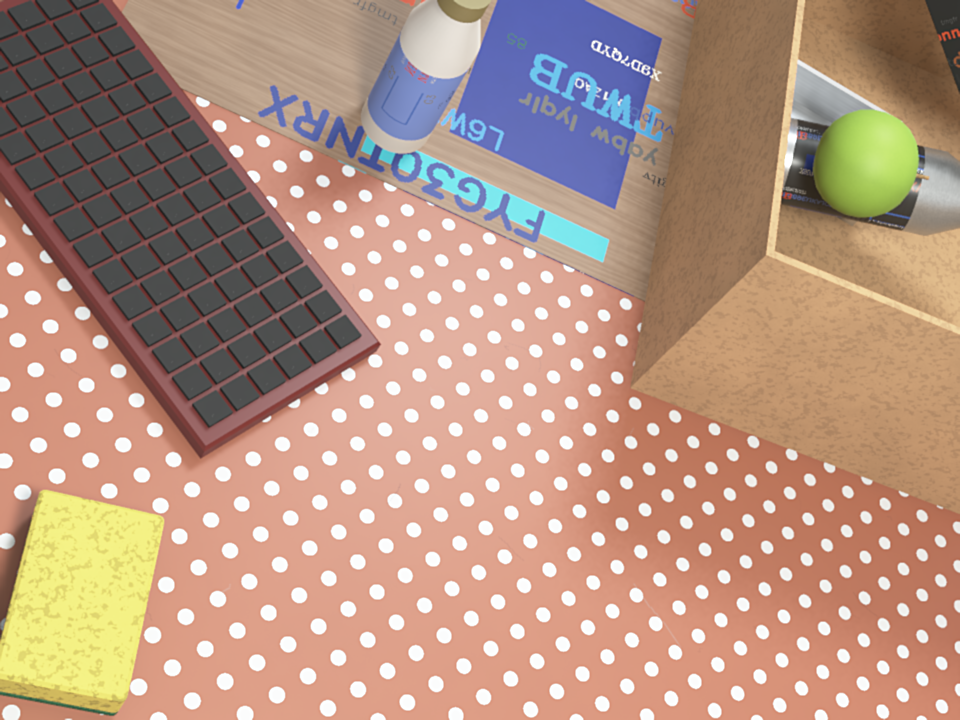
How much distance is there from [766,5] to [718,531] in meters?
0.338

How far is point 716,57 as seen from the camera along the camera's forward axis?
104.8cm

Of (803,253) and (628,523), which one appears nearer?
(628,523)

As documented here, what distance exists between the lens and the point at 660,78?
43.26 inches

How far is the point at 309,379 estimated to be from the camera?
2.868 feet

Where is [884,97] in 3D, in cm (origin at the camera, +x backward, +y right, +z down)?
(-117.1, 30.9, -20.1)

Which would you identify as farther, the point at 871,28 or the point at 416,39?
the point at 871,28

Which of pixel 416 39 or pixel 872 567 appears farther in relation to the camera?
pixel 872 567

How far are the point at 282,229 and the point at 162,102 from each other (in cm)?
10.6

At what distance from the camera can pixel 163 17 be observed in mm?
967

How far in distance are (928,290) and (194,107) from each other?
1.744 ft

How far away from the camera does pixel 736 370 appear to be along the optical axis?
0.927 m

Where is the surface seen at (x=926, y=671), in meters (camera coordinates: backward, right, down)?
(-0.954, 0.278, 0.194)

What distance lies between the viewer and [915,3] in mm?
1147

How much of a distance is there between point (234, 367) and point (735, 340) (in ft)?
0.956

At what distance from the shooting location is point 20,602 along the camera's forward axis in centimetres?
74.3

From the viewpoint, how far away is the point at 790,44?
0.913 metres
